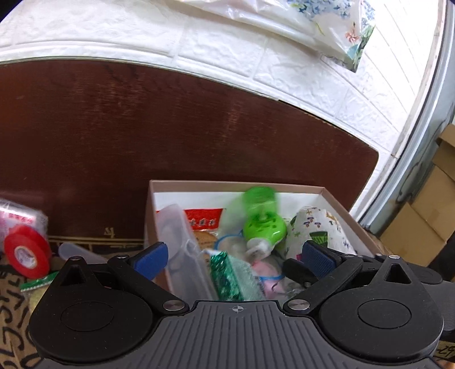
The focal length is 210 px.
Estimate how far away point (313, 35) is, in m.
0.198
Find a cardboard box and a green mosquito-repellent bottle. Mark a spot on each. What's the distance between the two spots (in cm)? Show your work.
Cardboard box: pixel (409, 237), depth: about 86.1 cm
Green mosquito-repellent bottle: pixel (264, 228), depth: about 26.9 cm
Gap in the image plane: about 94.6 cm
Depth gap = 86.1 - 26.9 = 59.2 cm
Total distance = sqrt(gap in the image plane^2 + depth gap^2) = sqrt(94.6^2 + 59.2^2) = 111.6 cm
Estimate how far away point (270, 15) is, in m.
0.170
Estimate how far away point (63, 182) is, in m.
0.179
